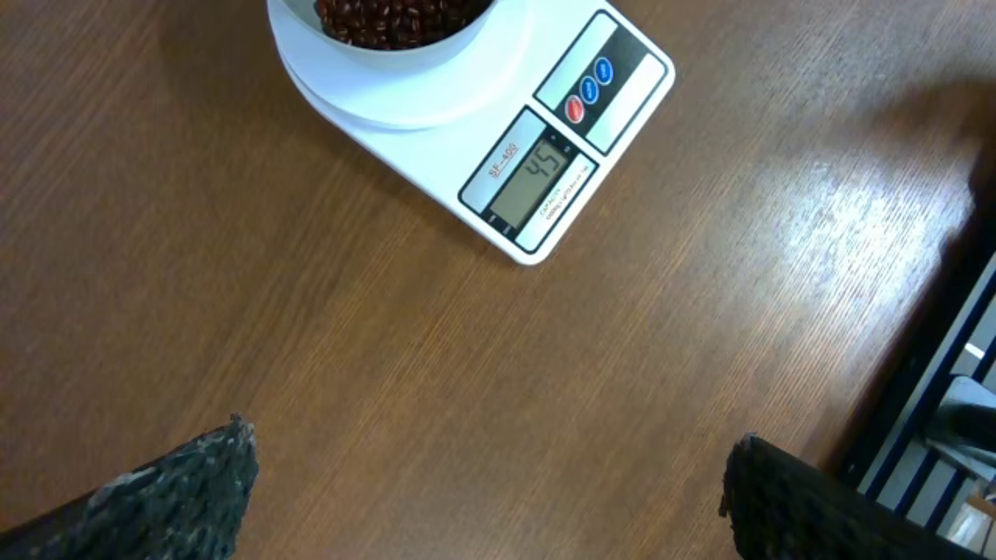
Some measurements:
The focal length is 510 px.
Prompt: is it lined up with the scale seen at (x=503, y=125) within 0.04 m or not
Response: Yes

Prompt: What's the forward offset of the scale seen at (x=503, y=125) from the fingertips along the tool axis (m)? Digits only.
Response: 0.226

